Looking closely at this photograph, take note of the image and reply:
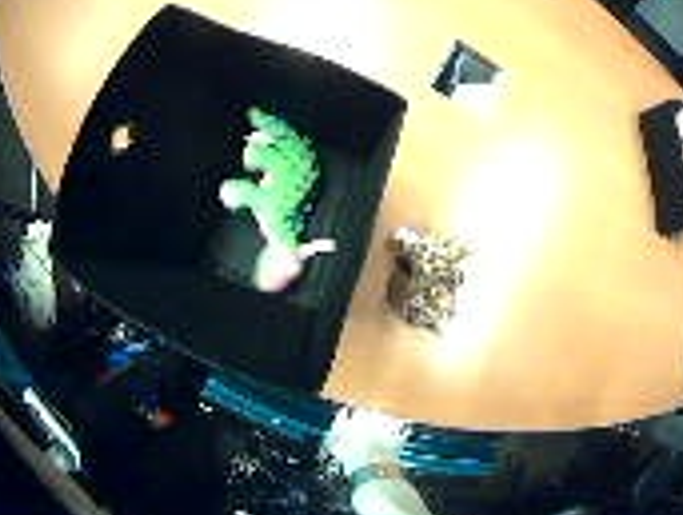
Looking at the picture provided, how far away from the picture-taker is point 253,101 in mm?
403

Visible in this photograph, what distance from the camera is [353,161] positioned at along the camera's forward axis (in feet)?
1.66

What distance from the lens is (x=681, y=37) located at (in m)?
0.89

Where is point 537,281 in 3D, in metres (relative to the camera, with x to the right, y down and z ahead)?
(0.381, 0.077, 0.547)

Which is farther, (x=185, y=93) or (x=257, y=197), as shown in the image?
(x=257, y=197)

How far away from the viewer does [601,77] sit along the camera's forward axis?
516 mm

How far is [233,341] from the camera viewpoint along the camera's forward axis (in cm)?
31.0

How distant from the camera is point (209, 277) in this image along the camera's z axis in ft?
1.62

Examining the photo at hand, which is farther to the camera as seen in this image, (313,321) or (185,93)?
(313,321)

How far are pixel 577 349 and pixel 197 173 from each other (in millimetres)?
801

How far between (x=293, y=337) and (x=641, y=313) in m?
0.83

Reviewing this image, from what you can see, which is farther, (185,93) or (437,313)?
(437,313)

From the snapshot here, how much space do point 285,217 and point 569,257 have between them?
0.57 m

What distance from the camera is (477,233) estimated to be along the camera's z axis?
0.54m

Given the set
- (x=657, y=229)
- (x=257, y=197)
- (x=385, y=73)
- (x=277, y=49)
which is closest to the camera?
(x=277, y=49)

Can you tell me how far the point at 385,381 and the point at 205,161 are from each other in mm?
454

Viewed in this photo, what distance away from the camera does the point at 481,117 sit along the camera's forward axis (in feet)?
1.69

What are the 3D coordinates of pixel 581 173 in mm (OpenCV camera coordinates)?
(549, -154, 533)

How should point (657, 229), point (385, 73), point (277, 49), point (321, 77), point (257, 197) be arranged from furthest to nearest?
1. point (657, 229)
2. point (385, 73)
3. point (257, 197)
4. point (321, 77)
5. point (277, 49)

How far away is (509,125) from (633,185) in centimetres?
44.0

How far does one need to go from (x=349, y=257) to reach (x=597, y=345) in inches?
26.24

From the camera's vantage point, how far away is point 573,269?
0.55m

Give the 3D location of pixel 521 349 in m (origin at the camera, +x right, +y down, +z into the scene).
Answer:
(0.332, 0.212, 0.556)
